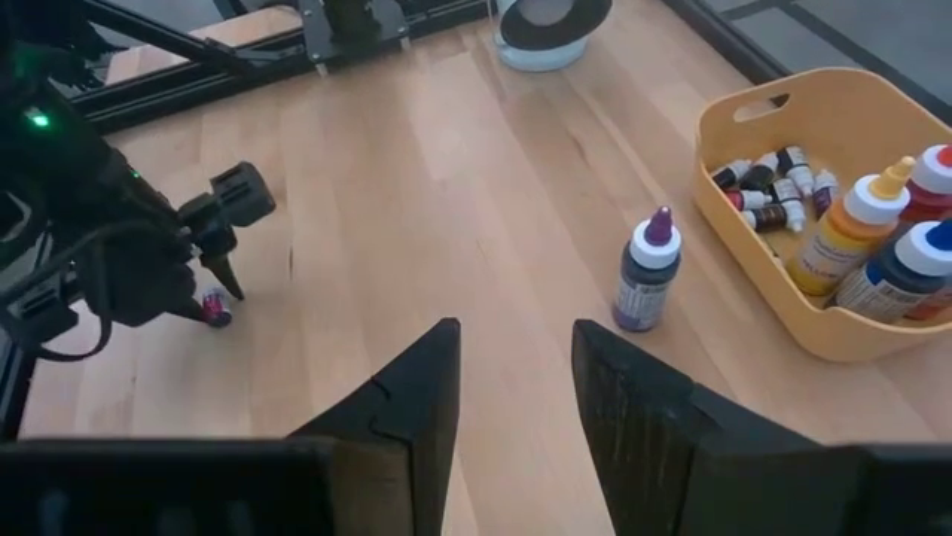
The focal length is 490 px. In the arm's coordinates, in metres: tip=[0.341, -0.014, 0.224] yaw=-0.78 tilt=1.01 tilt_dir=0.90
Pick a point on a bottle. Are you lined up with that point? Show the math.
Bottle: pixel (857, 222)
Going straight down, the gripper lands at: (555, 522)
Offset right in the image ≈ 0.197 m
Offset up in the image ≈ 0.143 m
Image right, in the arm's axes = (cos(yaw), sin(yaw)) = (cos(-0.78), sin(-0.78)) = (0.711, -0.703)
Image up, in the arm's axes = (-sin(yaw), cos(yaw)) = (0.703, 0.711)
Move = offset right * image right + offset up * image up = 0.197 * (0.711, -0.703) + 0.143 * (0.703, 0.711) = (0.241, -0.037) m
Target = tip + move = (0.341, -0.014) + (0.241, -0.037) = (0.582, -0.051) m
Length of the move = sqrt(0.241^2 + (-0.037)^2) = 0.244 m
Lined up (within 0.02 m)? 0.244 >= 0.02, so no
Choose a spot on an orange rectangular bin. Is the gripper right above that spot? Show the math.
Orange rectangular bin: pixel (857, 125)
Going straight down, the gripper lands at: (555, 522)
Offset right in the image ≈ 0.260 m
Offset up in the image ≈ 0.262 m
Image right, in the arm's axes = (cos(yaw), sin(yaw)) = (cos(-0.78), sin(-0.78)) = (0.711, -0.703)
Image up, in the arm's axes = (-sin(yaw), cos(yaw)) = (0.703, 0.711)
Move = offset right * image right + offset up * image up = 0.260 * (0.711, -0.703) + 0.262 * (0.703, 0.711) = (0.369, 0.004) m
Target = tip + move = (0.341, -0.014) + (0.369, 0.004) = (0.710, -0.010) m
Length of the move = sqrt(0.369^2 + 0.004^2) = 0.369 m
Lined up (within 0.02 m)? 0.369 >= 0.02, so no
